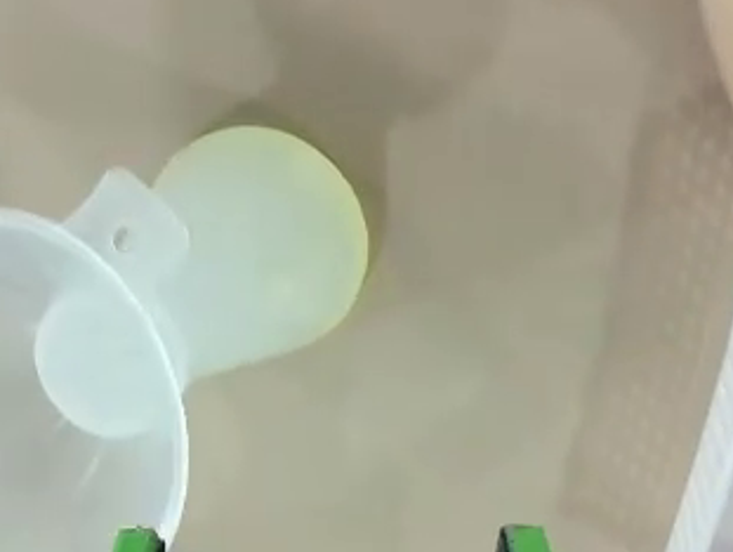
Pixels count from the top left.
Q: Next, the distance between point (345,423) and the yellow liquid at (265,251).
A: I'd say 0.098 m.
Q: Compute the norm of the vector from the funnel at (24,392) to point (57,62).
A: That's roughly 0.215 m.
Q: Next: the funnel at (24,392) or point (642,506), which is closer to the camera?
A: The funnel at (24,392) is in front.
